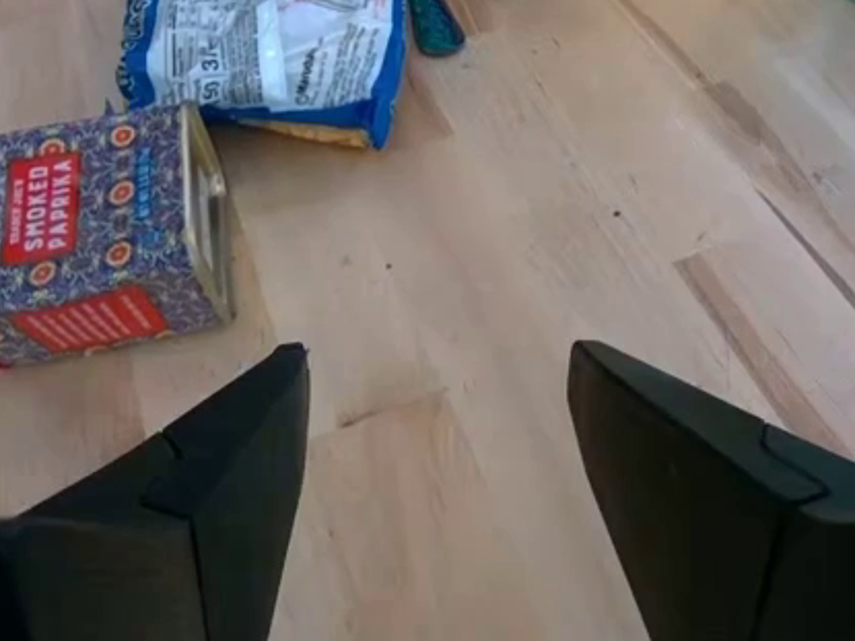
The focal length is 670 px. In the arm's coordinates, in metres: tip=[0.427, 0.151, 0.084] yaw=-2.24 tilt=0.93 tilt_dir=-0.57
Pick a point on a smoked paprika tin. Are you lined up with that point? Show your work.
Smoked paprika tin: pixel (71, 250)
Going straight down, the gripper lands at: (469, 507)
Gap right in the image ≈ -0.106 m
Gap up in the image ≈ 0.060 m
Image right, in the arm's axes = (cos(yaw), sin(yaw)) = (cos(-2.24), sin(-2.24)) = (-0.620, -0.784)
Image up, in the arm's axes = (-sin(yaw), cos(yaw)) = (0.784, -0.620)
Move = gap right · image right + gap up · image up = -0.106 · (-0.620, -0.784) + 0.060 · (0.784, -0.620) = (0.113, 0.046) m
Target = tip + move = (0.427, 0.151) + (0.113, 0.046) = (0.540, 0.197) m
Distance to move = √(0.113² + 0.046²) = 0.122 m
Lined up (within 0.02 m)? 0.122 ≥ 0.02, so no
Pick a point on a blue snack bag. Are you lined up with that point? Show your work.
Blue snack bag: pixel (262, 21)
Going straight down, the gripper lands at: (469, 507)
Gap right in the image ≈ -0.063 m
Gap up in the image ≈ 0.159 m
Image right, in the arm's axes = (cos(yaw), sin(yaw)) = (cos(-2.24), sin(-2.24)) = (-0.620, -0.784)
Image up, in the arm's axes = (-sin(yaw), cos(yaw)) = (0.784, -0.620)
Move = gap right · image right + gap up · image up = -0.063 · (-0.620, -0.784) + 0.159 · (0.784, -0.620) = (0.164, -0.049) m
Target = tip + move = (0.427, 0.151) + (0.164, -0.049) = (0.591, 0.102) m
Distance to move = √(0.164² + (-0.049)²) = 0.171 m
Lined up (within 0.02 m)? 0.171 ≥ 0.02, so no
